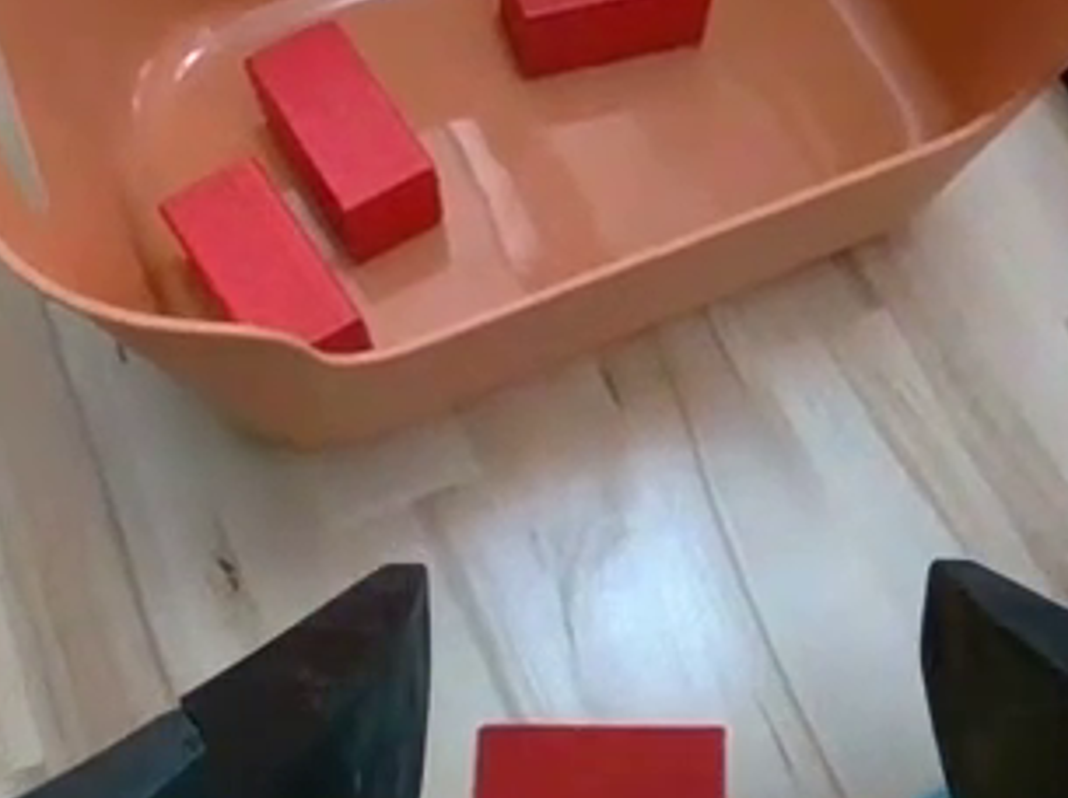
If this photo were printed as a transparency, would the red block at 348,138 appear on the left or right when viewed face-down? right
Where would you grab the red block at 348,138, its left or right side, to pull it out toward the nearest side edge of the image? left
